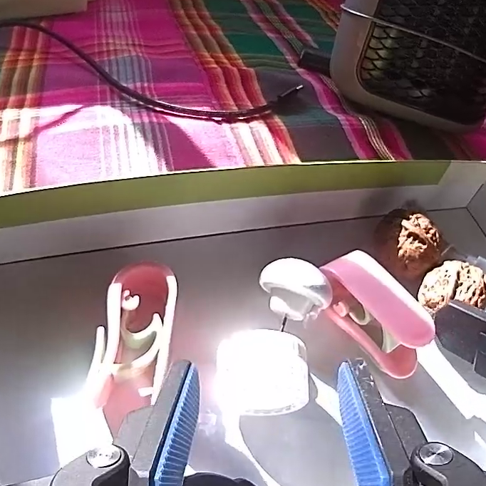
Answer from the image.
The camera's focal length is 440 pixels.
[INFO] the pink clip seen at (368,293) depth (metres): 0.15
